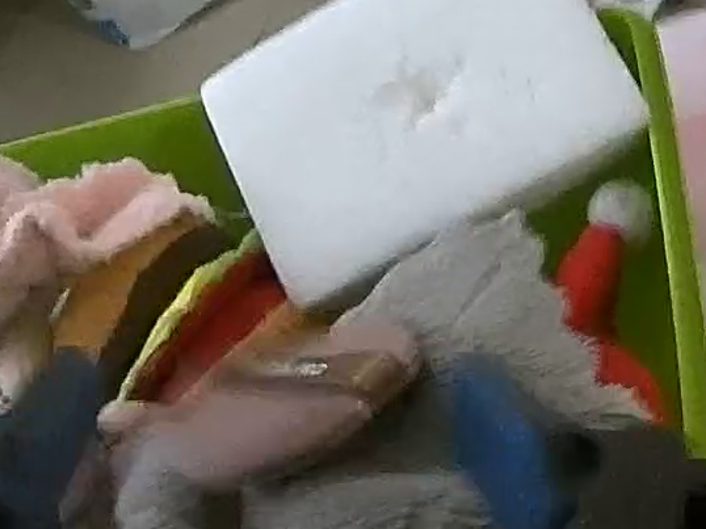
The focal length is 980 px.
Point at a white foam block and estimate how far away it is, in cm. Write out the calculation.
Location: (463, 83)
Edge pixels: (249, 206), (590, 11)
Span in pixels = √((590 − 249)² + (206 − 11)²) = 393 px
True span ≈ 9.7 cm
Depth = focal length × true span / span in pixels = 980 × 9.7 / 393 = 24.2 cm
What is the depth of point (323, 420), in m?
0.152
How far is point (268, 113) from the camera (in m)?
0.251
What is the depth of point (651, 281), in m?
0.208
